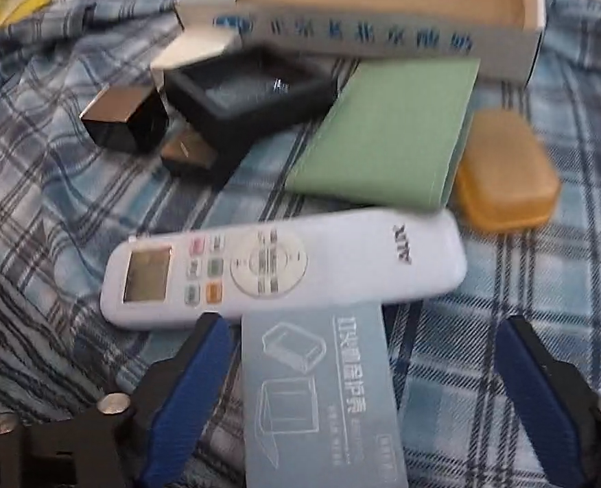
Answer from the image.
- In this picture, how far from the camera is the small dark box at [128, 120]? Report lengths in inches. Number only.
= 8.0
- For the log: distance between the white remote control at [286, 268] and the green notebook at [396, 134]? Report lengths in inches. Number only.
= 2.9
- Which is at less depth: the orange soap case at [509, 172] or the pale blue flat packet at [324, 408]?
= pale blue flat packet
- Find the distance between the white remote control at [286, 268] and the camera. Report lengths in inches. Number only.
= 6.0
